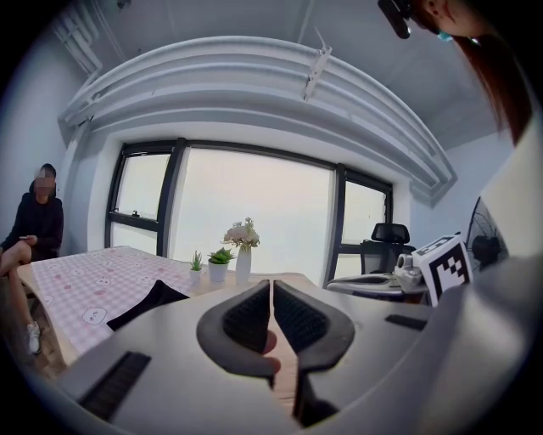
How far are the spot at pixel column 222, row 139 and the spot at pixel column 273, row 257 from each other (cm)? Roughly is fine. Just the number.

124

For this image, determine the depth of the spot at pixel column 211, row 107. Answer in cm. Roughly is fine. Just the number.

83

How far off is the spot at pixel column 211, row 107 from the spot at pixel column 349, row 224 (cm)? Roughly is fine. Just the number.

177

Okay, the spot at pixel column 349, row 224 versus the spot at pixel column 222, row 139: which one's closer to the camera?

spot at pixel column 222, row 139

